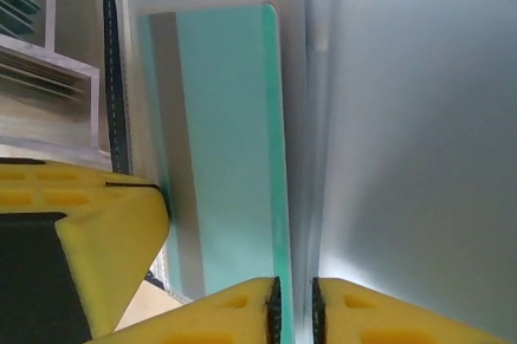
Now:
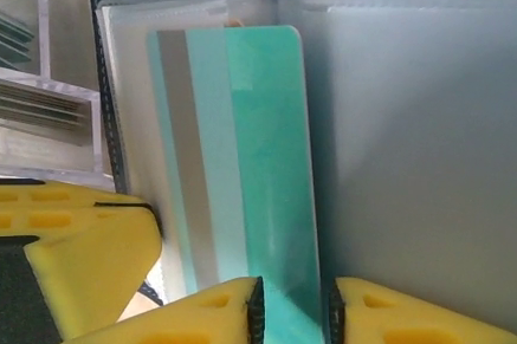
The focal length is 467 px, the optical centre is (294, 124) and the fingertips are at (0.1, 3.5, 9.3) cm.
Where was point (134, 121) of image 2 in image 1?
[143, 101]
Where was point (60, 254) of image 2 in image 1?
[89, 231]
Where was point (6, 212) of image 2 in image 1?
[23, 189]
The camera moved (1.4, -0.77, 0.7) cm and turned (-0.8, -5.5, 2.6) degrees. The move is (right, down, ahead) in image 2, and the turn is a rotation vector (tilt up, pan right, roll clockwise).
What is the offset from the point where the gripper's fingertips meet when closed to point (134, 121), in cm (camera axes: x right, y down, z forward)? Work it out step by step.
Match in image 1: (143, 101)
Lens distortion: small
Corrected for the turn = (143, 101) rotated by (0.8, 5.5, -2.6) degrees = (190, 101)
Parallax in x = 190 − 134 = 56 px
Pixels from centre = 190 − 294 = -104 px
Depth = (focal length × move right − pixels from centre × move ahead) ÷ parallax = (467 × 1.4 − (-104) × 0.7) ÷ 56 = (653.8 − (-72.8)) ÷ 56 = 726.6 ÷ 56 = 13.0 cm
Right of the camera = (x − centre x) × depth ÷ focal length = (134 − 294) × 13.0 ÷ 467 = -4.5 cm
Down from the camera = (y − centre y) × depth ÷ focal length = (121 − 124) × 13.0 ÷ 467 = -0.1 cm
From the fingertips = (right, down, depth) − fingertips = (-4.5, -0.1, 13.0) − (0.1, 3.5, 9.3) = (-4.6, -3.6, 3.7) cm
Would the fingertips close on that exact spot? no
